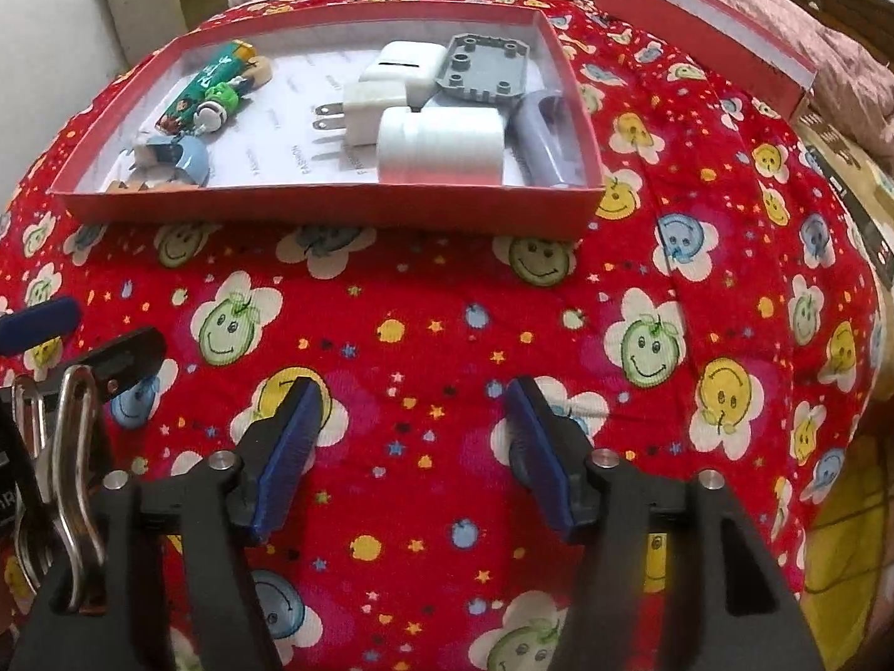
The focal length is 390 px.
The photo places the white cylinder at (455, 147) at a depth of 4.8 inches.
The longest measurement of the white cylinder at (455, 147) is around 1.7 inches.
